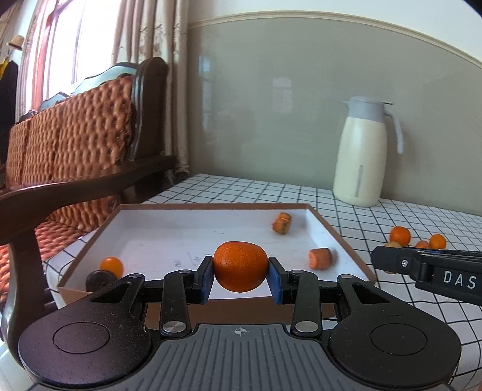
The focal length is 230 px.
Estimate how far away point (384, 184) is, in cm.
58.5
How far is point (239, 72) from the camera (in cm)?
61.3
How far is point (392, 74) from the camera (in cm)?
46.3
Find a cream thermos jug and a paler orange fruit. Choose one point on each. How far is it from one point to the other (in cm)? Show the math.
Cream thermos jug: at (362, 151), depth ≈ 46.1 cm
Paler orange fruit: at (240, 263), depth ≈ 13.1 cm
Gap across the image ≈ 32.9 cm
Depth gap = 46.1 - 13.1 = 33.0 cm
Total distance = √(gap across the image² + depth gap²) = √(32.9² + 33.0²) = 46.6 cm
